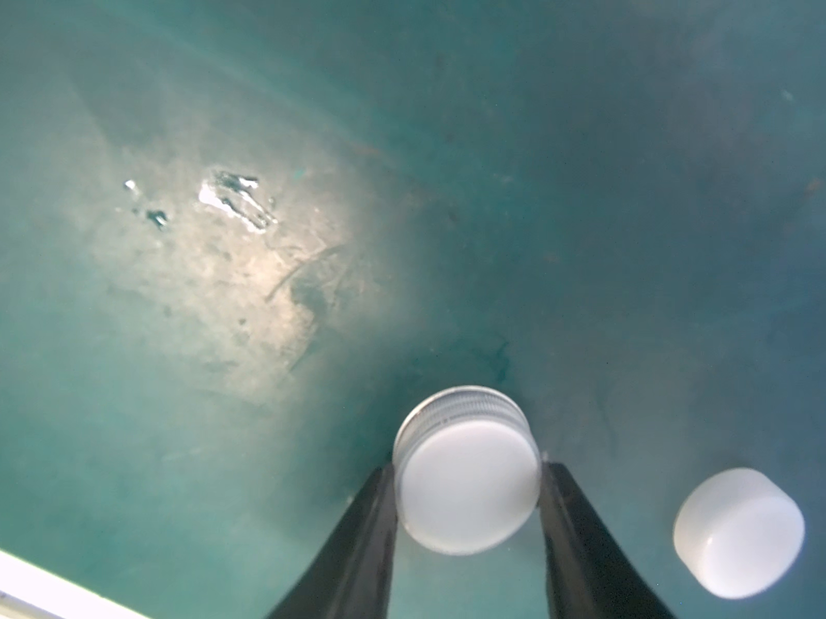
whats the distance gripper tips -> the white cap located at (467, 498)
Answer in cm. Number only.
0.7
